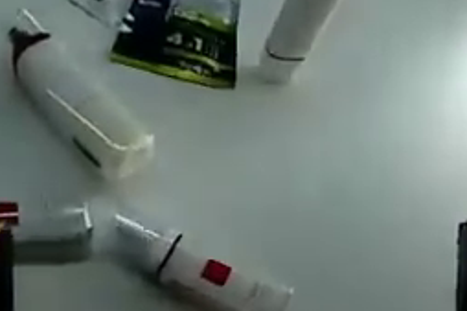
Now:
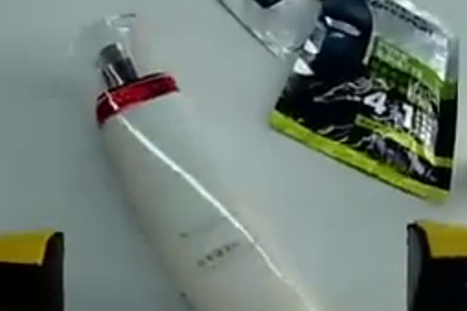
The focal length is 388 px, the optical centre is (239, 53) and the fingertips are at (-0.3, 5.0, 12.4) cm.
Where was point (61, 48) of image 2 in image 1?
out of view
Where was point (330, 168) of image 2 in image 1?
[148, 77]
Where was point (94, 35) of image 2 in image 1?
[3, 24]
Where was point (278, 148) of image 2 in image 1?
[116, 70]
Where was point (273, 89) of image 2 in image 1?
[108, 42]
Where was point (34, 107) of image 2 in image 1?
out of view
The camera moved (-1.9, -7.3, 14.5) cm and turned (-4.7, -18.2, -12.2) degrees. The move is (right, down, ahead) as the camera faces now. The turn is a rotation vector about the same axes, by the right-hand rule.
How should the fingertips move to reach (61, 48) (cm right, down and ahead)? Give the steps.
Match in image 1: out of view, so can't triangulate
Depth ≈ 20.1 cm
Right of the camera ≈ -9.9 cm
Down from the camera ≈ -0.2 cm
Offset = (right, down, depth) - fingertips = (-9.9, -0.2, 20.1) - (-0.3, 5.0, 12.4) = (-9.6, -5.2, 7.7) cm
If I closed now, would that point be between the fingertips? no
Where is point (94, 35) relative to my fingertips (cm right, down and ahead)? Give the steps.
Match in image 1: (3, 24)
Lens distortion: too large to triangulate
Depth ≈ 19.1 cm
Right of the camera ≈ -7.5 cm
Down from the camera ≈ -0.9 cm
Offset = (right, down, depth) - fingertips = (-7.5, -0.9, 19.1) - (-0.3, 5.0, 12.4) = (-7.2, -5.9, 6.7) cm
If I closed now, would that point be between the fingertips? no
